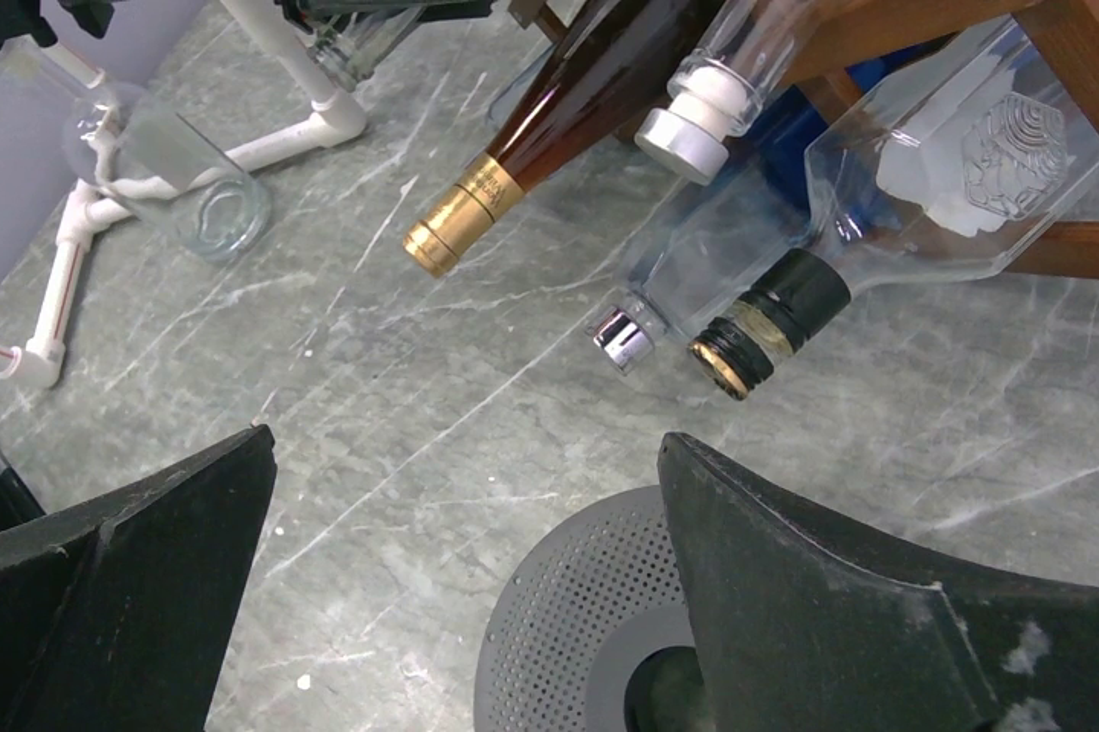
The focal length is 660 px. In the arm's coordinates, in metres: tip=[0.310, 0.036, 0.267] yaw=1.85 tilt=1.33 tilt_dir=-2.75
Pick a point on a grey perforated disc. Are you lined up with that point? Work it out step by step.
Grey perforated disc: pixel (591, 610)
Where the gripper would land if lowered vertically: (646, 562)
Gap right in the image ≈ -0.029 m
Gap up in the image ≈ -0.021 m
Image right, in the arm's axes = (cos(yaw), sin(yaw)) = (cos(1.85), sin(1.85)) = (-0.276, 0.961)
Image up, in the arm's axes = (-sin(yaw), cos(yaw)) = (-0.961, -0.276)
Move = gap right × image right + gap up × image up = -0.029 × (-0.276, 0.961) + (-0.021) × (-0.961, -0.276) = (0.028, -0.022) m
New position = tip + move = (0.310, 0.036) + (0.028, -0.022) = (0.338, 0.014) m
Length of the move = √(0.028² + (-0.022)²) = 0.036 m
Lined up (within 0.02 m)? 0.036 ≥ 0.02, so no
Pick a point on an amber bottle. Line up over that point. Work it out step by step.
Amber bottle: pixel (622, 49)
Where the gripper would land if lowered vertically: (646, 562)
Gap right in the image ≈ 0.030 m (measured parallel to the ground, though from here the point appears left of the landing spot)
Gap up in the image ≈ 0.217 m
Image right, in the arm's axes = (cos(yaw), sin(yaw)) = (cos(1.85), sin(1.85)) = (-0.276, 0.961)
Image up, in the arm's axes = (-sin(yaw), cos(yaw)) = (-0.961, -0.276)
Move = gap right × image right + gap up × image up = 0.030 × (-0.276, 0.961) + 0.217 × (-0.961, -0.276) = (-0.217, -0.031) m
New position = tip + move = (0.310, 0.036) + (-0.217, -0.031) = (0.093, 0.005) m
Length of the move = √((-0.217)² + (-0.031)²) = 0.219 m
Lined up before moving (within 0.02 m)? 0.219 ≥ 0.02, so no
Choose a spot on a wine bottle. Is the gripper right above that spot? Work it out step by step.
Wine bottle: pixel (959, 159)
Where the gripper would land if lowered vertically: (646, 562)
Gap right in the image ≈ 0.135 m
Gap up in the image ≈ 0.104 m
Image right, in the arm's axes = (cos(yaw), sin(yaw)) = (cos(1.85), sin(1.85)) = (-0.276, 0.961)
Image up, in the arm's axes = (-sin(yaw), cos(yaw)) = (-0.961, -0.276)
Move = gap right × image right + gap up × image up = 0.135 × (-0.276, 0.961) + 0.104 × (-0.961, -0.276) = (-0.137, 0.101) m
New position = tip + move = (0.310, 0.036) + (-0.137, 0.101) = (0.173, 0.137) m
Length of the move = √((-0.137)² + 0.101²) = 0.170 m
Lined up (within 0.02 m)? 0.170 ≥ 0.02, so no
